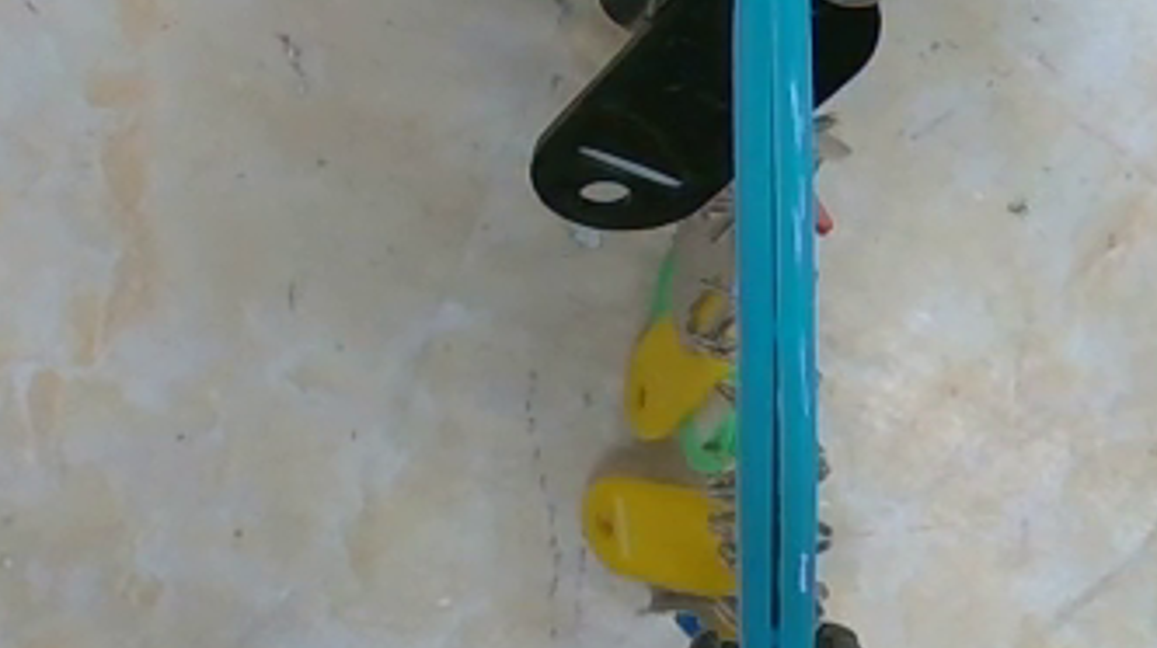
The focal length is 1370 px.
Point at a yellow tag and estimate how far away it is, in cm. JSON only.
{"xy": [649, 531], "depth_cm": 28.7}
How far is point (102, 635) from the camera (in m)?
0.289
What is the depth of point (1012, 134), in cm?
28.2
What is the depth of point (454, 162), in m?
0.273
